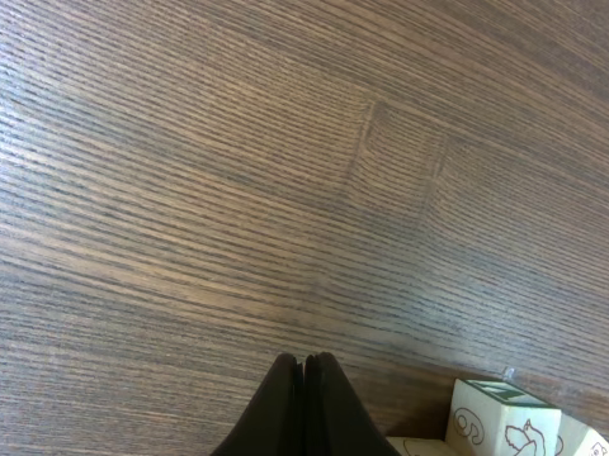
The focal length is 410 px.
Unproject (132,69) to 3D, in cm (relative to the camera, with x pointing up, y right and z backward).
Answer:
(5.3, -5.8, -13.8)

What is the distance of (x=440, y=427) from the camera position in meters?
0.18

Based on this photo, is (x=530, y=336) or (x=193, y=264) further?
(x=530, y=336)

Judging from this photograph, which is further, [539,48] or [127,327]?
[539,48]

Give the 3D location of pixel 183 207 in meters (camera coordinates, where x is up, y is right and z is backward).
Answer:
(0.007, -0.042, -0.144)

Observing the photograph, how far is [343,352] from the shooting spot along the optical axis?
0.532 feet

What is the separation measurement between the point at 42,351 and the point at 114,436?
37 millimetres

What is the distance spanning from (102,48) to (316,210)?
91 mm

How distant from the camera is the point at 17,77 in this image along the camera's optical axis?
0.421 feet

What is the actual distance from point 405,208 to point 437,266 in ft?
0.10

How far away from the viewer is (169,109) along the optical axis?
142 millimetres

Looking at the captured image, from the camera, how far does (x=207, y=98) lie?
14.5cm

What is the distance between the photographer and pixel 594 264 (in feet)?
0.66

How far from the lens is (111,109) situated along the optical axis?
5.37 inches

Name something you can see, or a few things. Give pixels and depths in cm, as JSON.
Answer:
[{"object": "green-edged cube", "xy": [505, 418], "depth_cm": 14.9}]

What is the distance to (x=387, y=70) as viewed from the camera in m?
0.17

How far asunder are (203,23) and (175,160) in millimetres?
50
